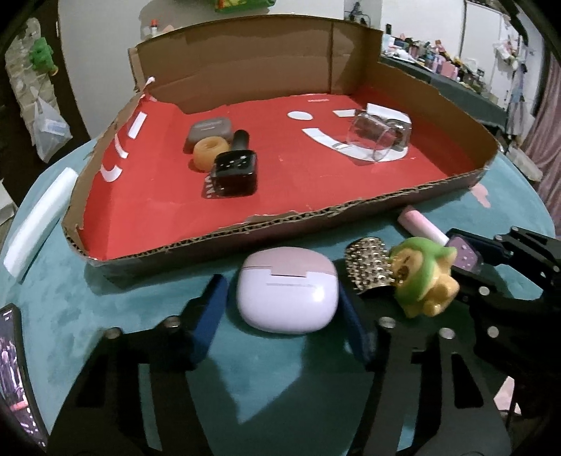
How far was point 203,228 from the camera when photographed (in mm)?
143

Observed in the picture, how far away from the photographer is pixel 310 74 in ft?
0.917

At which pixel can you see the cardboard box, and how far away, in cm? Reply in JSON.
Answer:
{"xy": [350, 210], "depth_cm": 11.1}

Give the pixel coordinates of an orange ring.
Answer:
(209, 153)

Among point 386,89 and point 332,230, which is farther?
point 386,89

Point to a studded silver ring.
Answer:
(368, 268)

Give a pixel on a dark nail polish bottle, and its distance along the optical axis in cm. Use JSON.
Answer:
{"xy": [235, 168], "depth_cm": 15.3}

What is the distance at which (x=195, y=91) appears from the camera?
253 mm

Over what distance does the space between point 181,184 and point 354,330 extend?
0.168 metres

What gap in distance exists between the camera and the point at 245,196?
0.534 feet

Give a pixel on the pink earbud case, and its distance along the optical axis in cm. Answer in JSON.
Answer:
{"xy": [287, 293], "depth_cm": 9.4}

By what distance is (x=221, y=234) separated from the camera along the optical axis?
9.5cm

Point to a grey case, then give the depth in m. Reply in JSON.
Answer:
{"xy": [210, 128], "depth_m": 0.202}

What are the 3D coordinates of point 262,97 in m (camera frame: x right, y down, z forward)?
(-0.025, -0.195, 0.293)

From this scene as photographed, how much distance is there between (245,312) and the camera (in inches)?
3.79

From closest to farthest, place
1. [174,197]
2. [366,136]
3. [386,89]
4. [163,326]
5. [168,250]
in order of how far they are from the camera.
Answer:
[163,326]
[168,250]
[174,197]
[366,136]
[386,89]

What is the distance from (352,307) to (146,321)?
0.382ft

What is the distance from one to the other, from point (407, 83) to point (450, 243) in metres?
0.242

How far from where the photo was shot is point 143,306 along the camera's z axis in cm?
11.0

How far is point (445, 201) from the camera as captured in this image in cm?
16.5

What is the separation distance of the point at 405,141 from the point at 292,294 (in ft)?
0.714

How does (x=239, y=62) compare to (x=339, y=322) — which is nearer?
(x=339, y=322)

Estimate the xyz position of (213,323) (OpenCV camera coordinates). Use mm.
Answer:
(-30, 45, 89)
